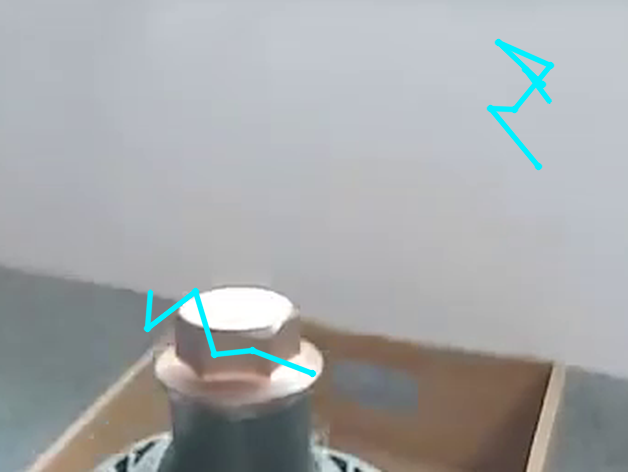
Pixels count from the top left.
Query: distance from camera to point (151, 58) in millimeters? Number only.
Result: 528
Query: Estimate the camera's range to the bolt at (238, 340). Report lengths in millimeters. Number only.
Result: 107
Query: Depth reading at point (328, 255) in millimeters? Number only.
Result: 530
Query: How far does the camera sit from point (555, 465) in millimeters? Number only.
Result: 401
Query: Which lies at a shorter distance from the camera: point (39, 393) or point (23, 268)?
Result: point (39, 393)
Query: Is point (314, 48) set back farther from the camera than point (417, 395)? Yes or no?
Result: Yes.
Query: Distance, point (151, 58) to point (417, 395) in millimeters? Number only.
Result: 269
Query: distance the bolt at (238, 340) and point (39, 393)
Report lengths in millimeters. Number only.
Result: 425
